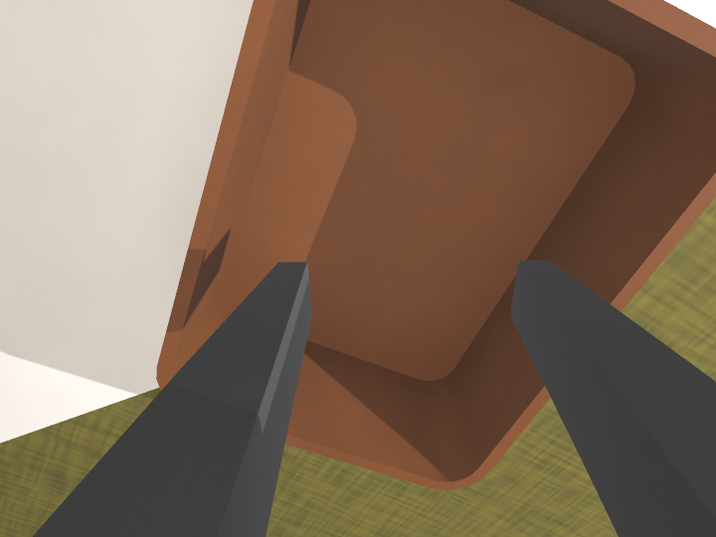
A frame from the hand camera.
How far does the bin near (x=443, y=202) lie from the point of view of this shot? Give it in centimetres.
Looks like 18.4cm.

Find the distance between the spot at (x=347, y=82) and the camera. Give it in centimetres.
16.4cm from the camera.

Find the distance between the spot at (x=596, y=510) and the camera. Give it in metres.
About 0.276m from the camera.

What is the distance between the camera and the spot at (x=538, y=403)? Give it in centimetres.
I'd estimate 15.6cm.

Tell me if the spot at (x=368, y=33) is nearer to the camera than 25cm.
yes

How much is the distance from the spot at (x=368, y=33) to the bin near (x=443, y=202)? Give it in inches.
I'd say 2.7in.

